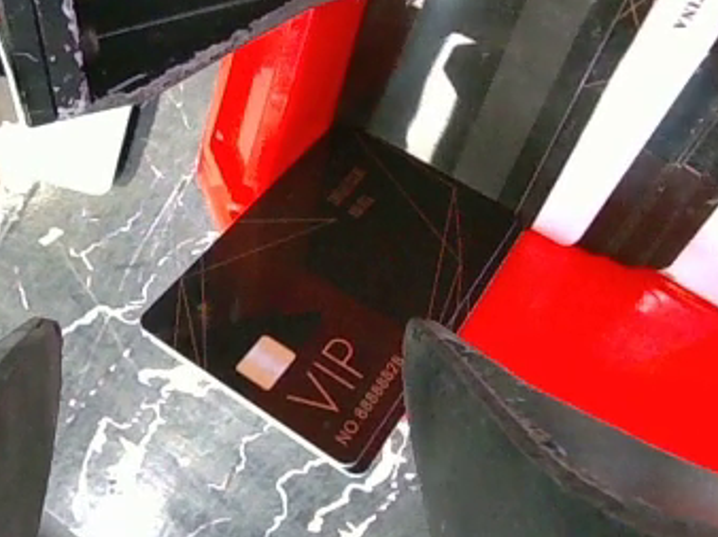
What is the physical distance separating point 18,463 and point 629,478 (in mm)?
81

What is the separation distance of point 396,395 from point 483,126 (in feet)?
0.253

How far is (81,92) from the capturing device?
12.1 cm

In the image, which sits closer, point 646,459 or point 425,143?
point 646,459

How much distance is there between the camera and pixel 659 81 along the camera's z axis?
19.5 cm

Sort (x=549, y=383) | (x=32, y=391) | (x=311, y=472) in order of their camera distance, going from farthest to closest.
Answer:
(x=311, y=472)
(x=549, y=383)
(x=32, y=391)

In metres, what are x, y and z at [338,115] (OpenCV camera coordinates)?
(-0.006, -0.042, 0.229)

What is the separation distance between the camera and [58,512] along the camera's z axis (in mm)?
291

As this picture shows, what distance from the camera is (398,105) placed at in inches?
8.82

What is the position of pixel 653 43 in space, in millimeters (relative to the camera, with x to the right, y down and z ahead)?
(64, -50, 190)

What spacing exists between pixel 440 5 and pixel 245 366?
0.342ft

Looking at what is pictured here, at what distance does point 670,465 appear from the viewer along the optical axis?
0.088 meters

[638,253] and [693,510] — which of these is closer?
[693,510]

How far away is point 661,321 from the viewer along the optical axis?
0.215 metres

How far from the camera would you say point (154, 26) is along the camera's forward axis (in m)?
0.135

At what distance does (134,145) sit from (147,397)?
0.276 feet

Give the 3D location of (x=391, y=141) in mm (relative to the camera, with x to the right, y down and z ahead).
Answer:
(8, -35, 228)

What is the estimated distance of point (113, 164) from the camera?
0.781 ft

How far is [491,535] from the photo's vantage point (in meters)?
0.103

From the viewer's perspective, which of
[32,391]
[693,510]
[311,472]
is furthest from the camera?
[311,472]

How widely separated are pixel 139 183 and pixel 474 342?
0.114 metres

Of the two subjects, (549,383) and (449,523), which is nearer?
(449,523)

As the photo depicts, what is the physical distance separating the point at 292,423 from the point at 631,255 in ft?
0.337
